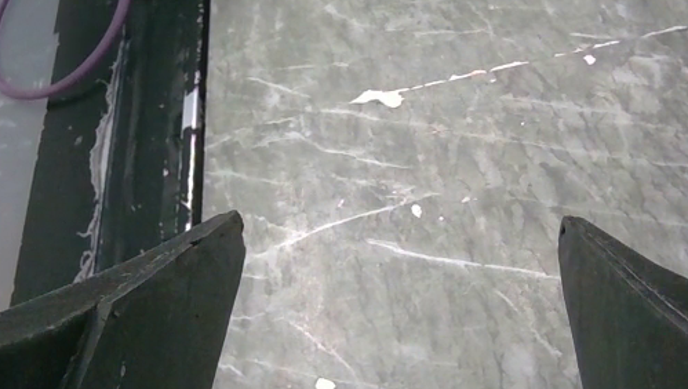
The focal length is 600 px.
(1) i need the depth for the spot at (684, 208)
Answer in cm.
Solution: About 29.7 cm from the camera.
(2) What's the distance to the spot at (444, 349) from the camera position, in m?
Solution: 0.308 m or so.
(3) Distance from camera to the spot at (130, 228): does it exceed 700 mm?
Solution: no
